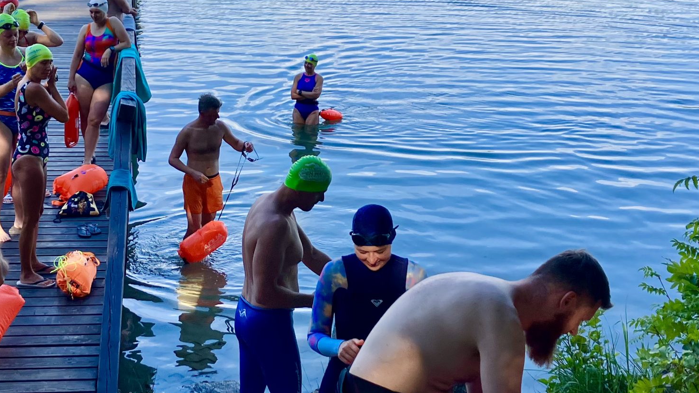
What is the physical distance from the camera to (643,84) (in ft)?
61.4

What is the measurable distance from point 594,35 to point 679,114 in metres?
6.71

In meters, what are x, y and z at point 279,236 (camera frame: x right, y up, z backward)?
(-0.37, -0.21, -5.00)

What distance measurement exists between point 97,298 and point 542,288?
4458 millimetres

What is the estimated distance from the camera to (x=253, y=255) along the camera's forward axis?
16.5ft

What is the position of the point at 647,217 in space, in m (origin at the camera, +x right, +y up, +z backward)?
(3.86, -0.27, -12.40)

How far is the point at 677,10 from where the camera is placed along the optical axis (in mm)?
26218

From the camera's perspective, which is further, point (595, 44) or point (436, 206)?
point (595, 44)

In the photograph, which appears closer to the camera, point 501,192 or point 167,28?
point 501,192

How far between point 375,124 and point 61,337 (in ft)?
33.3

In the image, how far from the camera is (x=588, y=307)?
10.9 ft

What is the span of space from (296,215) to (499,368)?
8.45m

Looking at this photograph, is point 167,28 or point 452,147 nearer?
point 452,147

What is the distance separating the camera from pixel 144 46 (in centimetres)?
2100

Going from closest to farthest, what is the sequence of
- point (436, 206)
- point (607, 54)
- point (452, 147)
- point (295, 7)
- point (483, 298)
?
point (483, 298) → point (436, 206) → point (452, 147) → point (607, 54) → point (295, 7)

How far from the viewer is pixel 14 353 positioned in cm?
618

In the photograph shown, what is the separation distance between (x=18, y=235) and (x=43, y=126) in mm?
1091

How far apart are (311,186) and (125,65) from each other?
502cm

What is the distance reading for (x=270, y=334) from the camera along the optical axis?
200 inches

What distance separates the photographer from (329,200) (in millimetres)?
12790

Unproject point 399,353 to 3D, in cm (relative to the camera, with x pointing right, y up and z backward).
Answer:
(18, -58, -349)

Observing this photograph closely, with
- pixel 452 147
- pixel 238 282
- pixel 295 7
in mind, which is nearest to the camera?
pixel 238 282

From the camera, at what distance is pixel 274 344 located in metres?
5.09
